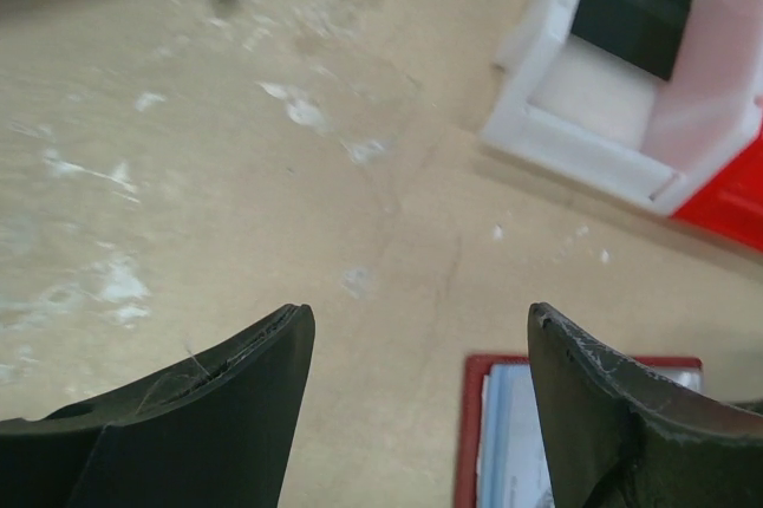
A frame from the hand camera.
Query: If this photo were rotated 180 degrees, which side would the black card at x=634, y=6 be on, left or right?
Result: Left.
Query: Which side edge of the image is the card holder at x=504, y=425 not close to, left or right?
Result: Left.
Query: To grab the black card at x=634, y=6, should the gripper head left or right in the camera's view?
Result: Right.
